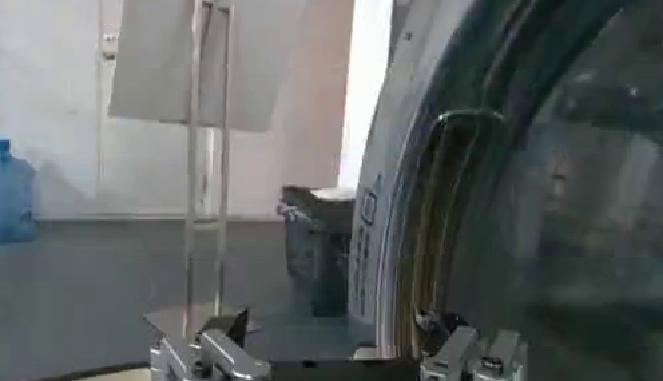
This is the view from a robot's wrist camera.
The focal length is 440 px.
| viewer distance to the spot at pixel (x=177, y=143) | 3.81 metres |
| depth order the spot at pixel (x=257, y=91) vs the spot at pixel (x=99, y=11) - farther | the spot at pixel (x=99, y=11) |
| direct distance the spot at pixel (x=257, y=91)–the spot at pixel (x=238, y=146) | 2.30 metres |
